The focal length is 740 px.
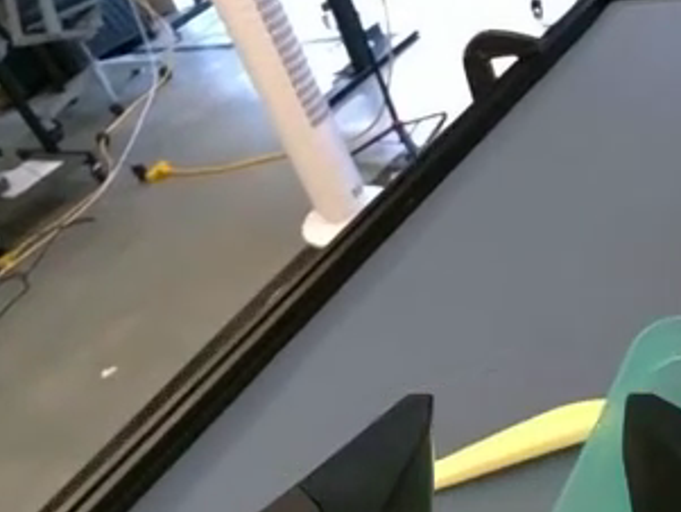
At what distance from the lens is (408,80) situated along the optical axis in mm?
2968

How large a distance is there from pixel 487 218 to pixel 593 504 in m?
0.270

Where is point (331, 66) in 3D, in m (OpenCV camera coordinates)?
(-0.023, -0.821, 3.292)

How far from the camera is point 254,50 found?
1.923 meters

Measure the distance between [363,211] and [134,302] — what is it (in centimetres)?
196.1

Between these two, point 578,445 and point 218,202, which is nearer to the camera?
point 578,445

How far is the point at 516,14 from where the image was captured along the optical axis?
121.33 inches

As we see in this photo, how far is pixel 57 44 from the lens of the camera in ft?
13.137

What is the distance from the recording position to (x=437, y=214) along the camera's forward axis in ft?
1.668

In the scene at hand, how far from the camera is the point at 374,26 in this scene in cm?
322.2

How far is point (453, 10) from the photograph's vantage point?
11.141ft

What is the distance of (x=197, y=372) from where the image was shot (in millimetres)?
440

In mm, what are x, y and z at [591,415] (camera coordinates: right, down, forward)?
(111, 71, 308)

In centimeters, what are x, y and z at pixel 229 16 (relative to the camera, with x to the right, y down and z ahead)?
(-25.9, -57.9, 188.1)

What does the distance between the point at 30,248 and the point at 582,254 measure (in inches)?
113.02

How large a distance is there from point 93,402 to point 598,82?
175.4 centimetres

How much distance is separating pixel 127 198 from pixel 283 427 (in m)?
2.790

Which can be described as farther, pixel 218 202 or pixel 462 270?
pixel 218 202

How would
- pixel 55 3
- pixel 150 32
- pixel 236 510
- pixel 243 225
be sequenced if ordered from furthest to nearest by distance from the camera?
1. pixel 150 32
2. pixel 55 3
3. pixel 243 225
4. pixel 236 510

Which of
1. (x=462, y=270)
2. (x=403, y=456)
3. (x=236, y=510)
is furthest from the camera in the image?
(x=462, y=270)

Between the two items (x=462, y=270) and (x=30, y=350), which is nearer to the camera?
(x=462, y=270)

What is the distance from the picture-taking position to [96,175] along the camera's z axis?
3.334 metres

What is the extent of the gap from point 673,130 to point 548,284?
6.60 inches
